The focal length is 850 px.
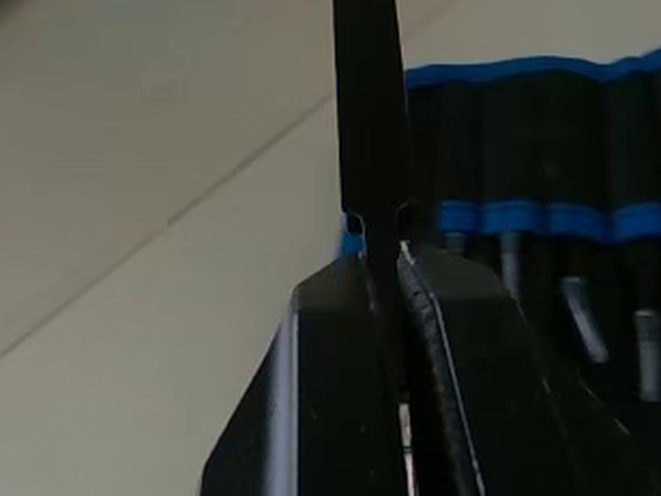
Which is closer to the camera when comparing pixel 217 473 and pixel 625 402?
pixel 217 473

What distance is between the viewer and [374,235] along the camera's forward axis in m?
0.103

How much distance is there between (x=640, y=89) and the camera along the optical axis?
0.274 metres

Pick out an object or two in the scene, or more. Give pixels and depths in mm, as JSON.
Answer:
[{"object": "dark tweezers", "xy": [359, 46], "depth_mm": 120}]

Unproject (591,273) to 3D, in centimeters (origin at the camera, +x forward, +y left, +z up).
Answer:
(23.0, -7.0, -0.7)

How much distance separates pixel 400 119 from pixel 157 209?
18.8 cm

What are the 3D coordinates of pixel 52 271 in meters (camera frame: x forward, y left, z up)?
(0.276, 0.091, -0.008)

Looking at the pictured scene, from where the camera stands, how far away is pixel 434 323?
0.075m

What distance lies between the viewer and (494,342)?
7.1 cm

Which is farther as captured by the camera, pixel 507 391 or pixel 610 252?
pixel 610 252

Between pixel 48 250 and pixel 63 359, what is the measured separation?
50 mm

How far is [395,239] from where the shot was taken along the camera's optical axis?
102 millimetres

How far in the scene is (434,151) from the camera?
27.1cm

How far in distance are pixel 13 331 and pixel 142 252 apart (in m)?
0.046

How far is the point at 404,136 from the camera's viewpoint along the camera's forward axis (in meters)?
0.111

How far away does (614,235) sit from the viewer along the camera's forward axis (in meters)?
0.236

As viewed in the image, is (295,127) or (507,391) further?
(295,127)
